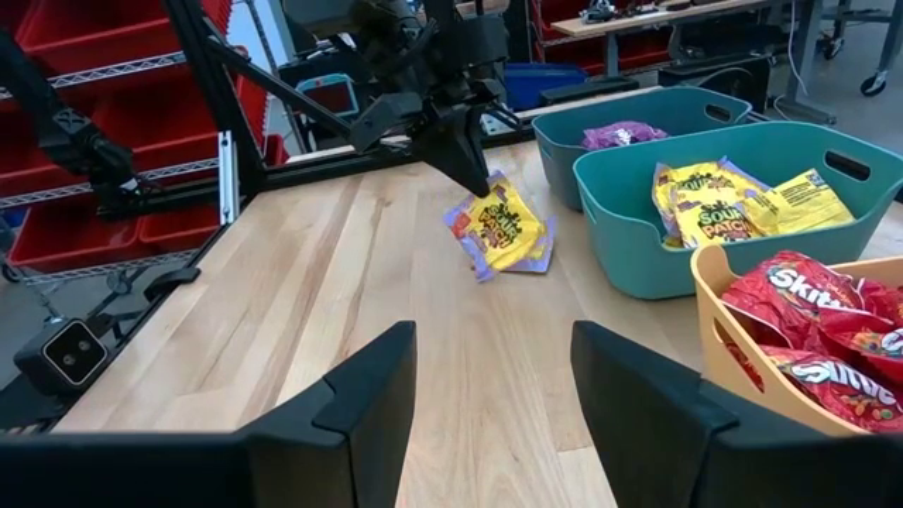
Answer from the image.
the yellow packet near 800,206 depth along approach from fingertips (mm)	234
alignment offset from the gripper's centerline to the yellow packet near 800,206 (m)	right 0.249 and down 0.028
